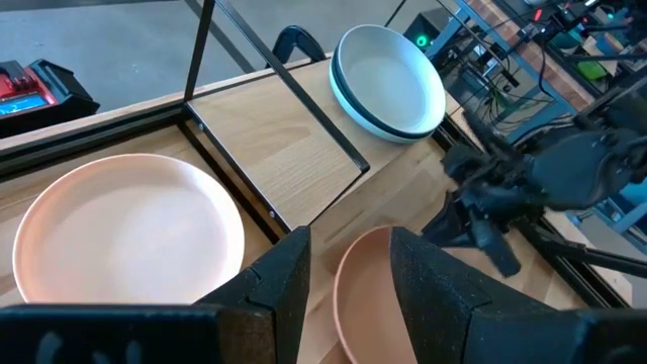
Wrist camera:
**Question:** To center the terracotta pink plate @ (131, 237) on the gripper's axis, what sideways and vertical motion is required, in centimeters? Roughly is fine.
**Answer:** 20 centimeters to the left; 10 centimeters down

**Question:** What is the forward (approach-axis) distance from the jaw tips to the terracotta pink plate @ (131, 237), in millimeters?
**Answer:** 186 millimeters

